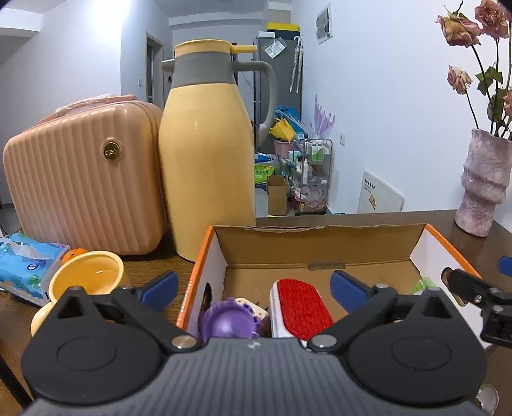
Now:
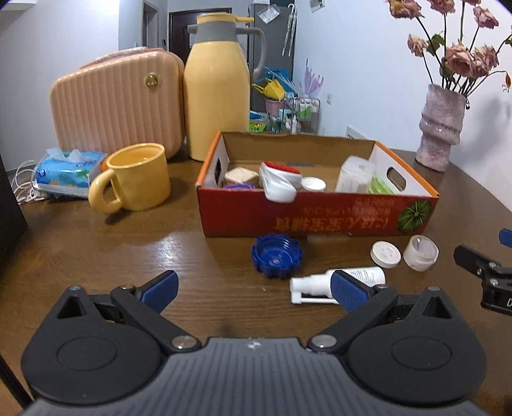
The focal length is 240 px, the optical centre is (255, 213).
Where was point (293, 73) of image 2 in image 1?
[301, 111]
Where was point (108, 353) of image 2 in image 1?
on the gripper
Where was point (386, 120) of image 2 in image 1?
[408, 164]
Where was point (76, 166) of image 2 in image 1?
[27, 269]
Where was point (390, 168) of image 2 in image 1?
[446, 268]
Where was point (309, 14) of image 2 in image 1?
[316, 46]
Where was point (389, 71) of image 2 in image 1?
[410, 107]
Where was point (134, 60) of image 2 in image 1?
[85, 119]
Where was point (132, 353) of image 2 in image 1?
on the gripper
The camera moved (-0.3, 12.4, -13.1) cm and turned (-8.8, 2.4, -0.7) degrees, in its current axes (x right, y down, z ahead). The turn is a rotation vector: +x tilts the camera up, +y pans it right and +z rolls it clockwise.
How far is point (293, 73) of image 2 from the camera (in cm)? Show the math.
In image 1: (301, 111)
Lens distortion: too large to triangulate
Estimated depth ≈ 257.7 cm
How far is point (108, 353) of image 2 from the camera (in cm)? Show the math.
In image 1: it moves with the camera, so can't triangulate
Estimated depth ≈ 4.7 cm
